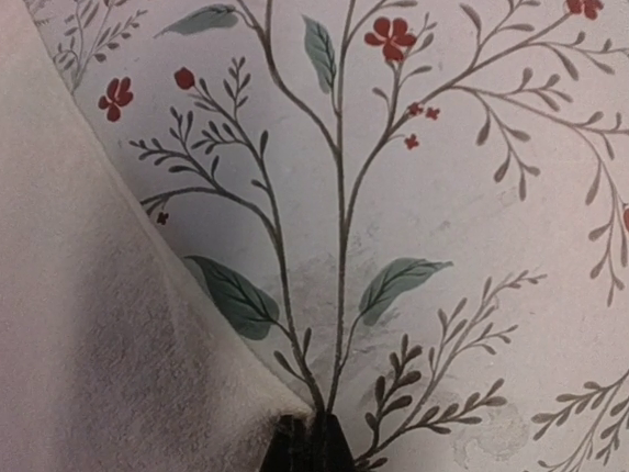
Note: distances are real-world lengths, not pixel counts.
Distance of the point at (356, 93) relative to the point at (336, 27)? Tell me briefly. approx 2.4 cm
Work out how far the point at (30, 267) is from the camera's viewpoint. Tell me briefly. 11.8 cm from the camera.
camera to the point at (268, 417) distance pls
Tell me briefly. Estimated at 9.7 cm.
Work out how far the point at (339, 227) is from the point at (30, 267). Tell me briefly. Straight line: 12.1 cm.
camera to the point at (336, 27) distance pls
Tell me briefly. Looks like 10.2 cm.
Give me the range from the camera to the point at (341, 32). Tell me briefly. It's 10.2 cm away.
If I'm looking through this camera, how far away is the point at (339, 227)? Tell me briefly. Roughly 9.8 cm from the viewpoint.
Measure the straight-line distance from the point at (594, 27) to the point at (268, 417). Tell me briefly. Around 16.1 cm.
